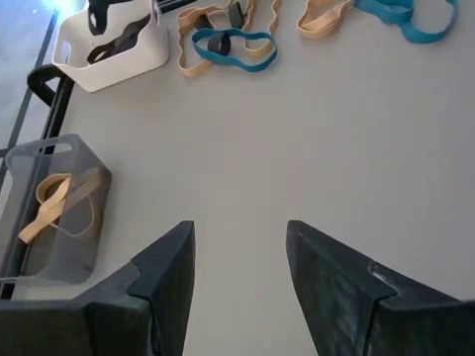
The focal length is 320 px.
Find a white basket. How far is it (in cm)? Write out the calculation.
Pixel: (94, 75)
Endpoints: (54, 63), (159, 23)
Size in the image = sqrt((159 - 54)^2 + (63 - 23)^2) = 112 px
Physical size: about 20.1 cm
Distance from the camera = focal length * physical size / size in the image = 320 * 20.1 / 112 = 57.4 cm
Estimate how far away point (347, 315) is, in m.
0.067
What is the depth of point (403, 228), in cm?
32.2
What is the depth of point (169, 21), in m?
0.617
